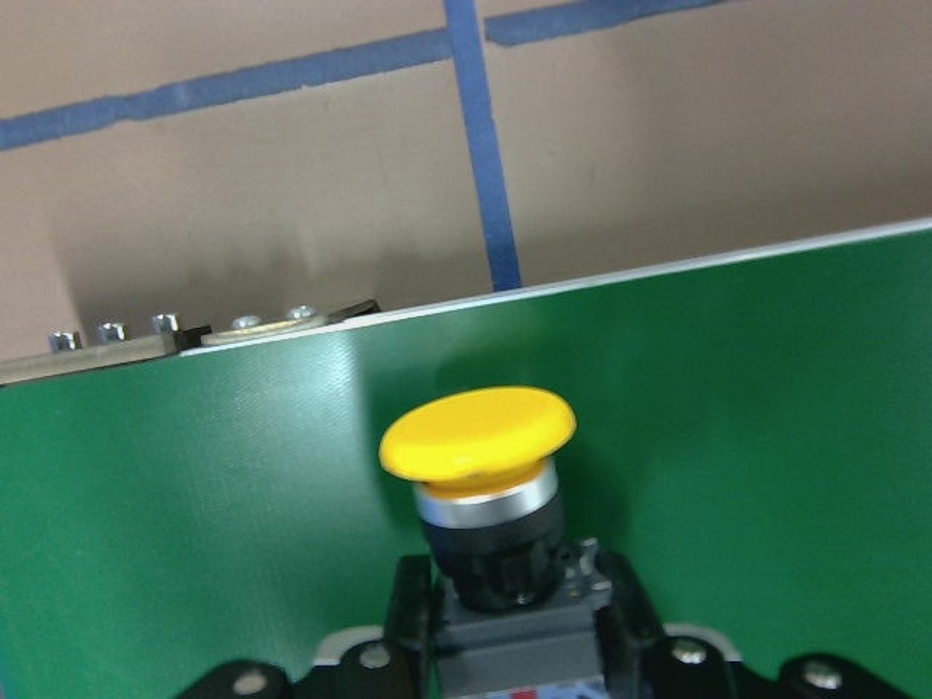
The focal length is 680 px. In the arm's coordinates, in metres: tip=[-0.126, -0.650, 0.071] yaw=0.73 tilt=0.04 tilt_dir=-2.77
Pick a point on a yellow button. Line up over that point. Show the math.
Yellow button: pixel (484, 440)
Spot straight below the gripper: (522, 594)
Error right in the picture: about -0.008 m
Error up in the picture: about 0.042 m
Picture right, in the arm's axes = (cos(yaw), sin(yaw)) = (cos(0.73), sin(0.73)) = (0.745, 0.667)
Picture up, in the arm's axes = (-sin(yaw), cos(yaw)) = (-0.667, 0.745)
Move = error right * picture right + error up * picture up = -0.008 * (0.745, 0.667) + 0.042 * (-0.667, 0.745) = (-0.034, 0.026) m
New position = tip + move = (-0.126, -0.650) + (-0.034, 0.026) = (-0.160, -0.624) m
Distance to move = sqrt((-0.034)^2 + 0.026^2) = 0.043 m
Lined up to begin with (within 0.02 m)? 0.043 >= 0.02, so no
